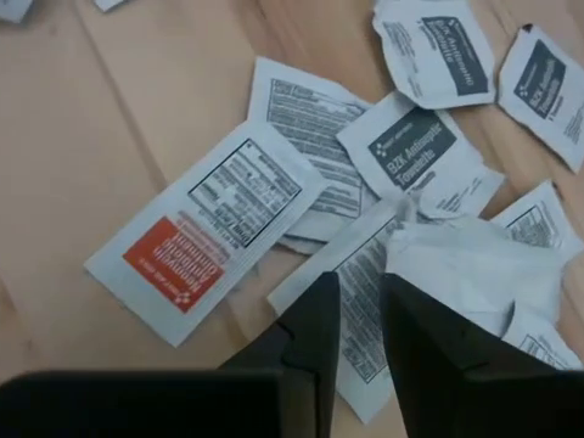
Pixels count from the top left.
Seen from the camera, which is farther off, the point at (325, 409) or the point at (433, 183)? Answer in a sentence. Between the point at (433, 183) and the point at (325, 409), the one that lies farther from the camera is the point at (433, 183).
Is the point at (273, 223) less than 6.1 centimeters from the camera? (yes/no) no
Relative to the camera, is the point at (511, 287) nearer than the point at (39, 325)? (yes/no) no
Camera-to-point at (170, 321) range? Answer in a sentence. From the lens, the point at (170, 321) is about 11 centimeters away.
